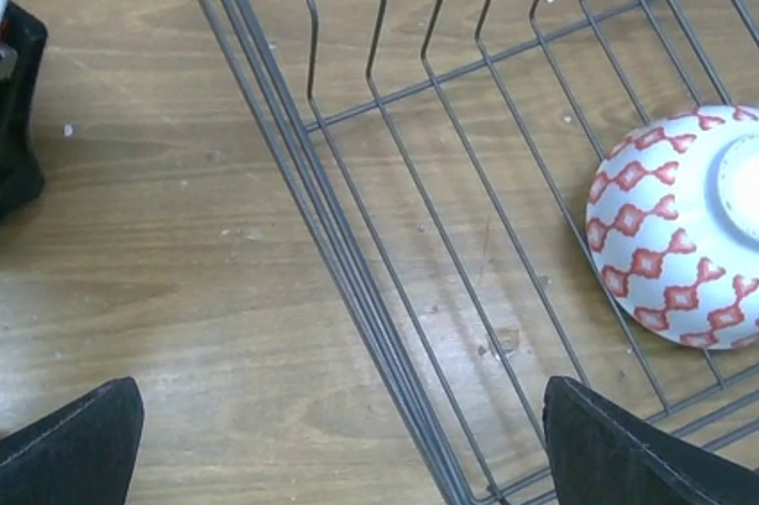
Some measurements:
which way to nudge the arm for the red-patterned bowl near 718,206, left or right -> Right
If the end effector travels 23 cm straight along where it's pointed, does it stop short of the red-patterned bowl near 718,206? -> No
